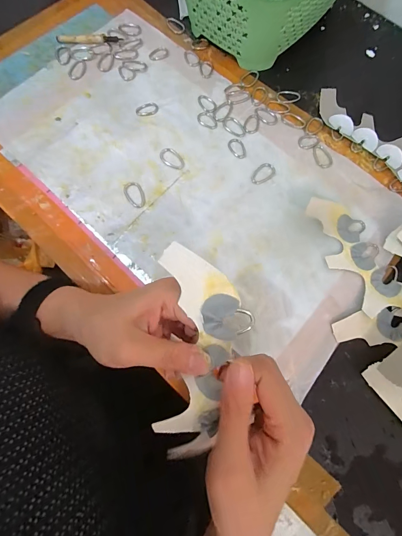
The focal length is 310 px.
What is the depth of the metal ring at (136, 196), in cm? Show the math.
Endpoints: (128, 182), (141, 208)
Real span ≈ 3.5 cm
Span in the image = √((141 - 128)² + (208 - 182)²) = 29 px
Depth = focal length · real span / span in the image = 310 · 3.5 / 29 = 37.4 cm
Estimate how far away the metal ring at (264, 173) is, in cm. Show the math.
Endpoints: (252, 174), (275, 174)
Real span ≈ 2.9 cm
Span in the image = 275 - 252 = 23 px
Depth = focal length · real span / span in the image = 310 · 2.9 / 23 = 39.1 cm
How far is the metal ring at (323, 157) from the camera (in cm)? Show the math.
Endpoints: (315, 146), (329, 167)
Real span ≈ 3.3 cm
Span in the image = √((329 - 315)² + (167 - 146)²) = 25 px
Depth = focal length · real span / span in the image = 310 · 3.3 / 25 = 40.9 cm
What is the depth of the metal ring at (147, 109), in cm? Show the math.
Endpoints: (135, 111), (158, 108)
Real span ≈ 3.1 cm
Span in the image = √((158 - 135)² + (111 - 108)²) = 23 px
Depth = focal length · real span / span in the image = 310 · 3.1 / 23 = 41.8 cm
